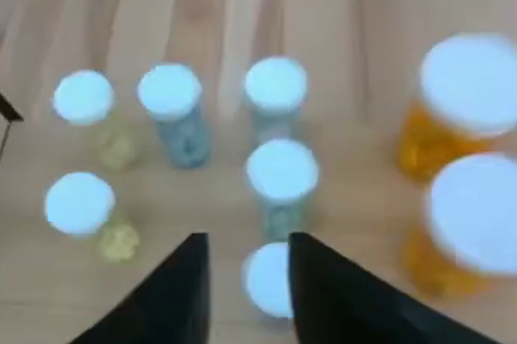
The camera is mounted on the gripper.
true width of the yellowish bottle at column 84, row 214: 2.2 cm
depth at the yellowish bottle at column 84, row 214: 19.5 cm
